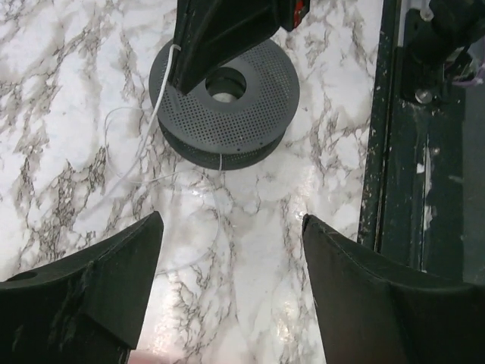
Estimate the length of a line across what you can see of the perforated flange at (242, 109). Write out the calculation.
True span ≈ 19.5 cm
Edge pixels: (170, 143), (298, 84)
Apparent span = √((298 - 170)² + (143 - 84)²) = 141 px
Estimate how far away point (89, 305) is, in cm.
8.1
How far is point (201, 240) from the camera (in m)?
0.397
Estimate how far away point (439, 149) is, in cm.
47.4
